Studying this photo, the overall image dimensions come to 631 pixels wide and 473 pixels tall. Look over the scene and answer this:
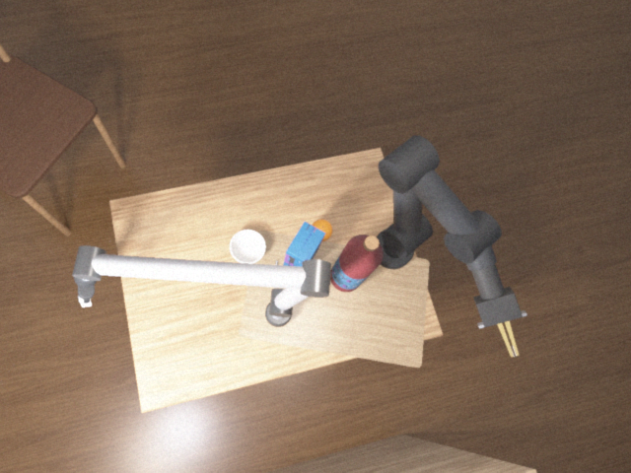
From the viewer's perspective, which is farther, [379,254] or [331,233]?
[331,233]

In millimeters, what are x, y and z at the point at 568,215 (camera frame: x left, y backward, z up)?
(-1176, -2356, 99)

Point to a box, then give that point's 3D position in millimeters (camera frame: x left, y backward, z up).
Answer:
[304, 245], at (28, -1197, -23)

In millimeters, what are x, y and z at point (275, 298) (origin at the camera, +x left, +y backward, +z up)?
(90, -1110, -139)

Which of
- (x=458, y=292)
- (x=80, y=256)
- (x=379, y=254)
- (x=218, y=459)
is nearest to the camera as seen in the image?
(x=80, y=256)

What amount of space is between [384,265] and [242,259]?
0.384 metres

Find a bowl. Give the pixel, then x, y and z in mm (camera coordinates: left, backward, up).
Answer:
[247, 246], at (184, -1330, -28)

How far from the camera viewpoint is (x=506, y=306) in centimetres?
114.5

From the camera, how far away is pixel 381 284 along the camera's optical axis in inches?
53.00

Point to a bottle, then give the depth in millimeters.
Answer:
(356, 262), 1095 millimeters

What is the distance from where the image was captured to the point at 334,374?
200.4 cm

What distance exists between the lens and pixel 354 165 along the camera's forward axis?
1448 mm

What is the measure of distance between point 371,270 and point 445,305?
1148 millimetres

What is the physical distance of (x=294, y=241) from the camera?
47.13 inches

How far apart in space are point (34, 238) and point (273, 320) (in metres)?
1.349

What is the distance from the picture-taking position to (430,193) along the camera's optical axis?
104.1 centimetres

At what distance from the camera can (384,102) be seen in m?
2.431

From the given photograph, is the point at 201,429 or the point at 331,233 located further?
the point at 201,429

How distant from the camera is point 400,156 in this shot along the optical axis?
99.7 centimetres

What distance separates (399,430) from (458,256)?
1.089 m
